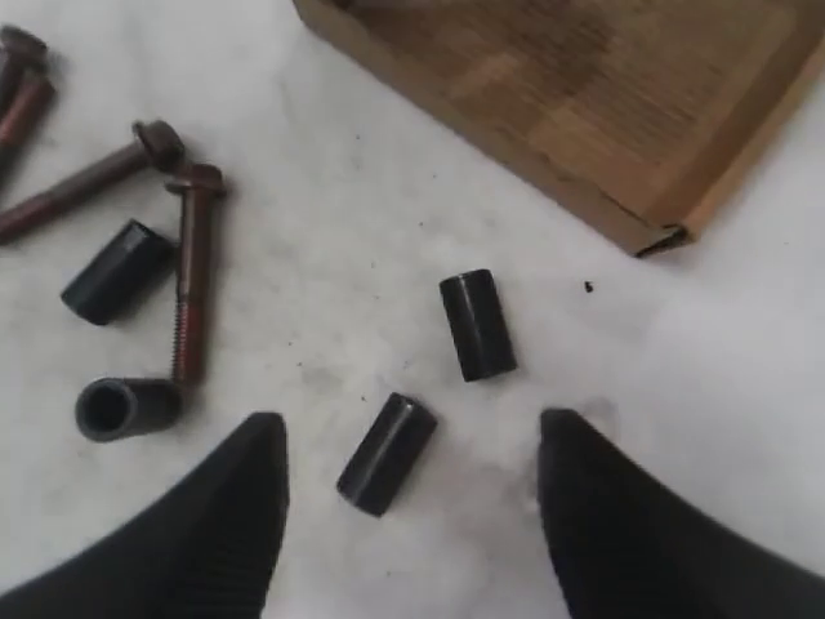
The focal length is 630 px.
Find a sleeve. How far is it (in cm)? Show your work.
Location: (388, 454)
Endpoints: (355, 505), (420, 402)
Size in the image = sqrt((420 - 355)^2 + (505 - 402)^2) = 122 px
Real size ≈ 3.6 cm
Distance = focal length * real size / size in the image = 630 * 3.6 / 122 = 18.6 cm
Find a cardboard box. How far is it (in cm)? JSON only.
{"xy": [542, 129], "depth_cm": 22.8}
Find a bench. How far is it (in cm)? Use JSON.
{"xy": [324, 194], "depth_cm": 22.7}
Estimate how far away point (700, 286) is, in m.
0.220
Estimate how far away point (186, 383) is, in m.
0.212
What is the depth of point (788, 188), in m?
0.225
